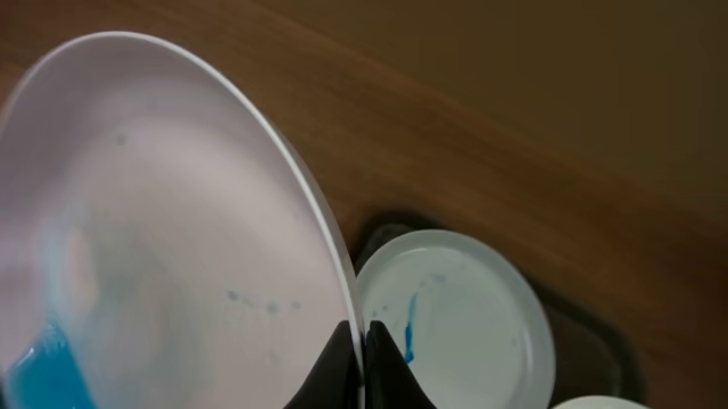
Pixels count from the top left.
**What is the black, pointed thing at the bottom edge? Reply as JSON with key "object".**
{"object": "gripper fingers"}

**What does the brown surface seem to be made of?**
It seems to be made of wood.

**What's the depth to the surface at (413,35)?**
approximately 460 mm

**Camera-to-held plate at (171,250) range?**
approximately 126 mm

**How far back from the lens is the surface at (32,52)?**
approximately 384 mm

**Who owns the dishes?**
Can't tell from the photo.

